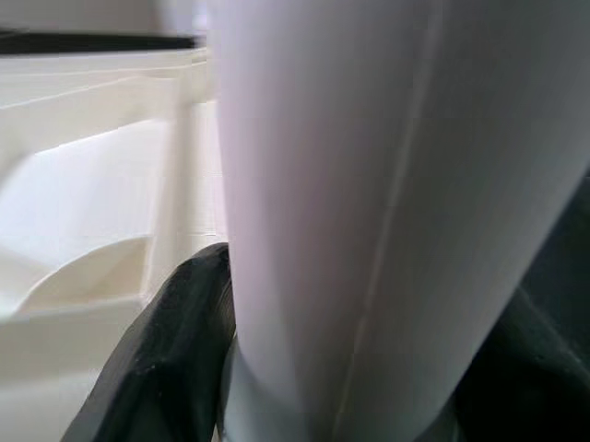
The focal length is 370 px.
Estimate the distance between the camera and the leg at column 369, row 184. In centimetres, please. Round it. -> 5
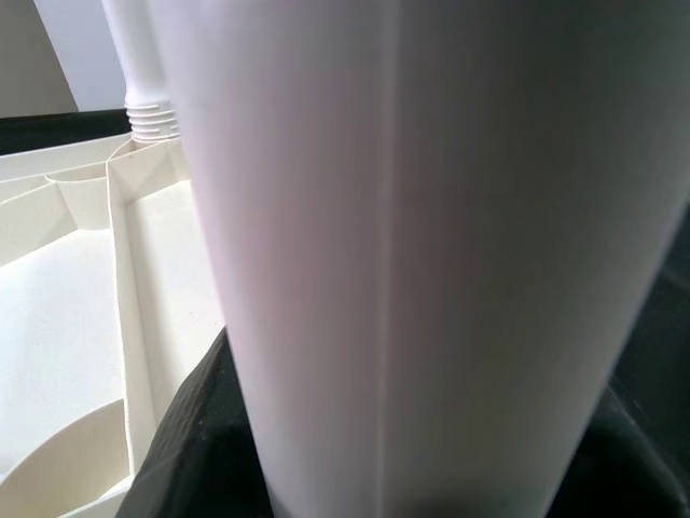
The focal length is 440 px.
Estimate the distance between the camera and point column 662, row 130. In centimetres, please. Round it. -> 5
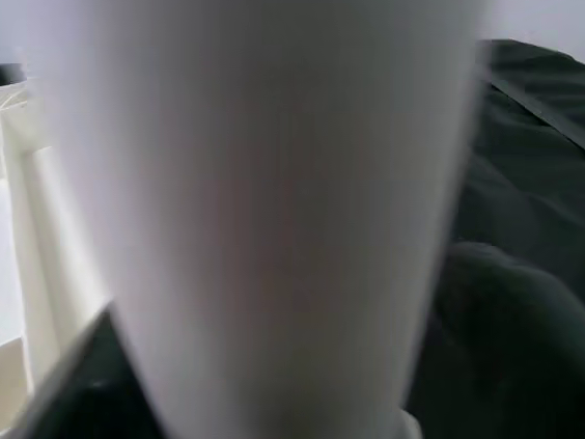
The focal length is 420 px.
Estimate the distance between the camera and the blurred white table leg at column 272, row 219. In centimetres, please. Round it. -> 5
